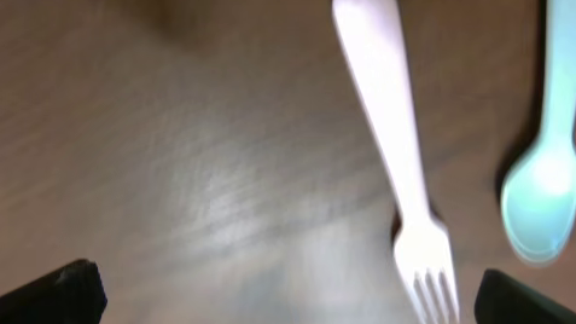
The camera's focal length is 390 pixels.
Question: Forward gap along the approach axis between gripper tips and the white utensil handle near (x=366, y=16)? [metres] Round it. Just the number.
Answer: 0.08

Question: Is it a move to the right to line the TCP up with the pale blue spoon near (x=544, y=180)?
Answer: yep

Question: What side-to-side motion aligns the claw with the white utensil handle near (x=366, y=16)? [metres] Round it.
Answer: right: 0.03

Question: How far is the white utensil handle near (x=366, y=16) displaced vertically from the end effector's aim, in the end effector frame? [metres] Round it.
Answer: up: 0.06

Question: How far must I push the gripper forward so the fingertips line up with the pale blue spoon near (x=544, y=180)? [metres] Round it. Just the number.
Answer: 0.07

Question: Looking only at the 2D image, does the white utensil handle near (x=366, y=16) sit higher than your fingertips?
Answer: yep

